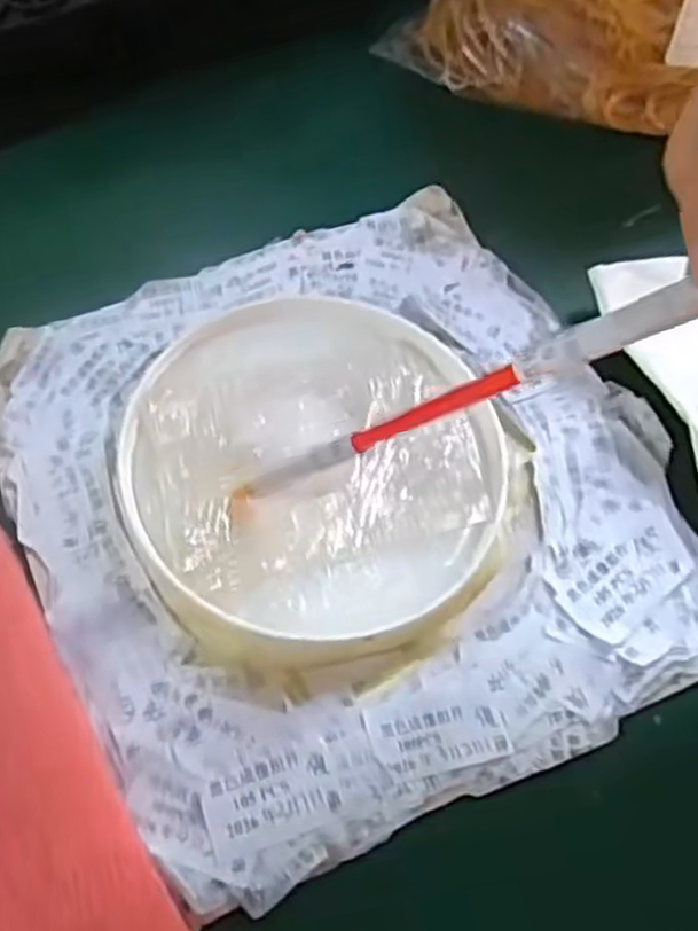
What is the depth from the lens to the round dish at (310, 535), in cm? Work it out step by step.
Edge pixels: (113, 483), (510, 483)
True size across the view ≈ 12.7 cm
Apparent size = 510 - 113 = 397 px
Focal length ≈ 870 px
Depth = focal length × true size / apparent size = 870 × 12.7 / 397 = 27.8 cm
